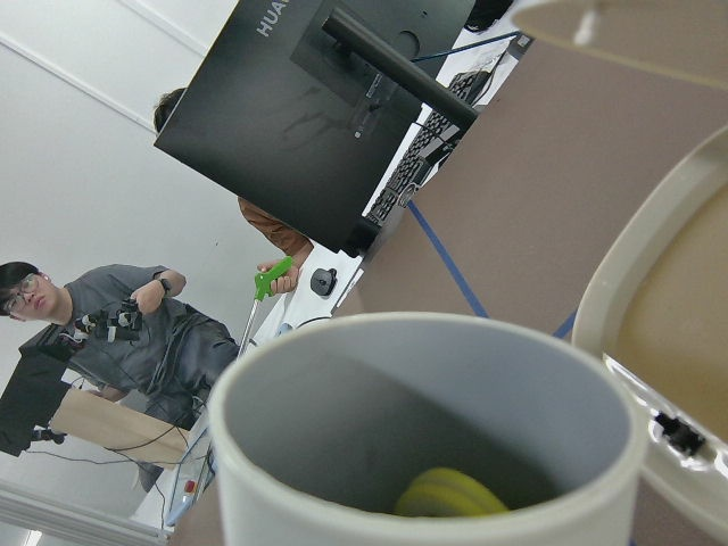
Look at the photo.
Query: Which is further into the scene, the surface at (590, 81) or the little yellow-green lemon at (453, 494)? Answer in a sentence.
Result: When the surface at (590, 81) and the little yellow-green lemon at (453, 494) are compared by camera distance, the farther is the surface at (590, 81).
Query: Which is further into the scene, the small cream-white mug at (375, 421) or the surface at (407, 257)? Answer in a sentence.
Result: When the small cream-white mug at (375, 421) and the surface at (407, 257) are compared by camera distance, the farther is the surface at (407, 257).
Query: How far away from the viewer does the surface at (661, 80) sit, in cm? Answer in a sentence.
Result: The range from the camera to the surface at (661, 80) is 44.0 centimetres.
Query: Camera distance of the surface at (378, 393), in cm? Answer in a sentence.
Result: The distance between the lens and the surface at (378, 393) is 14.8 centimetres.
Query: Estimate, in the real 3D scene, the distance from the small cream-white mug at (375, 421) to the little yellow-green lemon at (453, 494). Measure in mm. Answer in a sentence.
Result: From the small cream-white mug at (375, 421) to the little yellow-green lemon at (453, 494) it is 30 millimetres.
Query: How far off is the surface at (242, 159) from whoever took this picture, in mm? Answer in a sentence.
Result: Along the camera's viewing axis, the surface at (242, 159) is 767 millimetres out.
